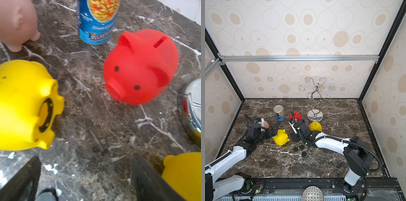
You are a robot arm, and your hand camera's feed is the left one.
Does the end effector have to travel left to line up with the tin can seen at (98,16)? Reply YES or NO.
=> NO
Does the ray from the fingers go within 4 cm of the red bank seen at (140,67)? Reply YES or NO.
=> NO
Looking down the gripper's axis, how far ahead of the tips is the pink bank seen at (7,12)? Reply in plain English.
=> Moving straight along its axis, the tool tip reaches the level of the pink bank seen at (7,12) after 16.4 cm.
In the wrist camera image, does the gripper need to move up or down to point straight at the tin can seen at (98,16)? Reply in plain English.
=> In the wrist camera frame, the gripper points at the tin can seen at (98,16) by going up.
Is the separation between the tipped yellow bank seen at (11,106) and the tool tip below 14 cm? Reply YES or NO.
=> YES
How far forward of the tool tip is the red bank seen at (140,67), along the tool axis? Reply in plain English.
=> Only counting the approach direction, the red bank seen at (140,67) is forward of the fingertip plane by 8.8 cm.
